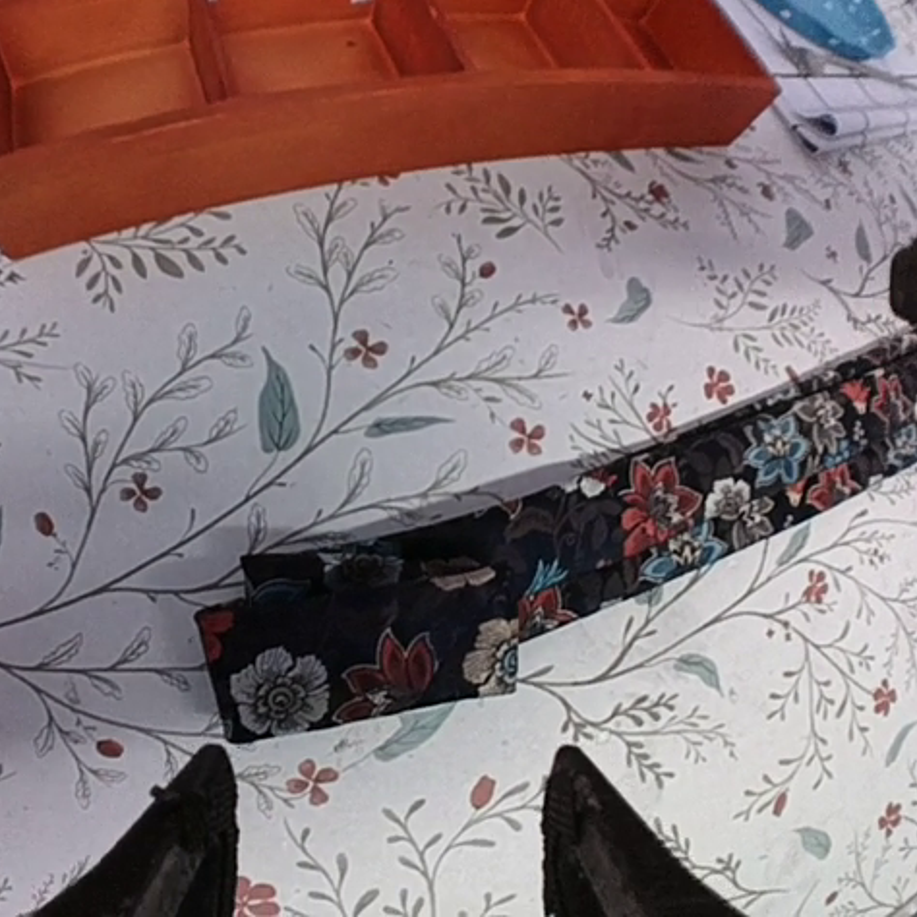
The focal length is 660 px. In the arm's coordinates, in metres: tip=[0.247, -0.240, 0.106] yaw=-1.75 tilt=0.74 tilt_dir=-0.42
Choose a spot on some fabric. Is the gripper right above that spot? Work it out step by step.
Fabric: at (405, 621)
Going straight down, the gripper lands at: (334, 717)
Gap right in the picture ≈ 0.018 m
Gap up in the picture ≈ 0.026 m
Picture right, in the arm's axes = (cos(yaw), sin(yaw)) = (cos(-1.75), sin(-1.75)) = (-0.178, -0.984)
Picture up, in the arm's axes = (-sin(yaw), cos(yaw)) = (0.984, -0.178)
Move = gap right × picture right + gap up × picture up = 0.018 × (-0.178, -0.984) + 0.026 × (0.984, -0.178) = (0.022, -0.022) m
Target = tip + move = (0.247, -0.240) + (0.022, -0.022) = (0.269, -0.262) m
Length of the move = √(0.022² + (-0.022)²) = 0.031 m
Lined up (within 0.02 m)? 0.031 ≥ 0.02, so no
